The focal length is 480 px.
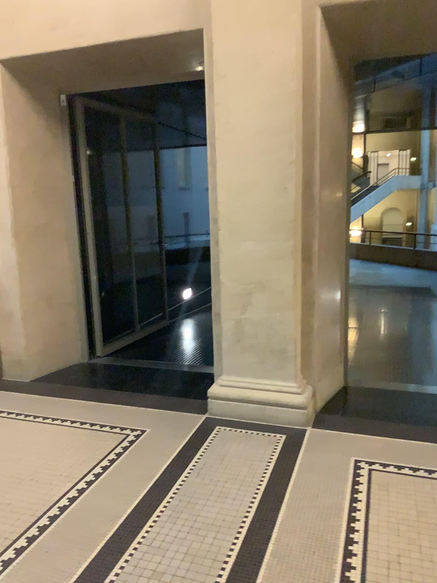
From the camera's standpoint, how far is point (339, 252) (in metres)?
3.55

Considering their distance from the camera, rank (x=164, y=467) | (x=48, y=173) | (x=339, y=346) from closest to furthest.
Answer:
(x=164, y=467), (x=339, y=346), (x=48, y=173)

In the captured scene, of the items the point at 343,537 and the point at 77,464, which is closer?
the point at 343,537

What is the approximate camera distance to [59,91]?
14.0 feet

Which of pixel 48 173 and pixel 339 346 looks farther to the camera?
pixel 48 173

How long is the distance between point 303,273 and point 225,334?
702 mm

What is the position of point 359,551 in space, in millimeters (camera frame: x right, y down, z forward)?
(615, 1151, 2098)

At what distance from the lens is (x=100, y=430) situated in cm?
330

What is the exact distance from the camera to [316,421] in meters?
3.30

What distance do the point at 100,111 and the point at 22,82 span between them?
759mm

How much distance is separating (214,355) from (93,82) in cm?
253

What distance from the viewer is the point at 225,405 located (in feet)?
11.3

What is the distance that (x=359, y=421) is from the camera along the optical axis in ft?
10.8

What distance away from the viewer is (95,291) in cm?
474

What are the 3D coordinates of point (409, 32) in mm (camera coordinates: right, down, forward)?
(1292, -1702, 3258)

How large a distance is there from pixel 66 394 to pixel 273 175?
2.37 metres

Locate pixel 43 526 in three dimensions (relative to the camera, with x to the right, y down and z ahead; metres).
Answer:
(-0.83, 1.15, 2.31)

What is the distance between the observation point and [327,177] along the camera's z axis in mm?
3432

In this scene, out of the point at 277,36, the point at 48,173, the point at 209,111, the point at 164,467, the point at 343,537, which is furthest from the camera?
the point at 48,173

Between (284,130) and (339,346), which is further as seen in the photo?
(339,346)

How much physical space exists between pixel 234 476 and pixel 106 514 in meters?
0.71

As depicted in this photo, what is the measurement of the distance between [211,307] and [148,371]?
1223 millimetres

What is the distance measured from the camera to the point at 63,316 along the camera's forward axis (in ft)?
15.1
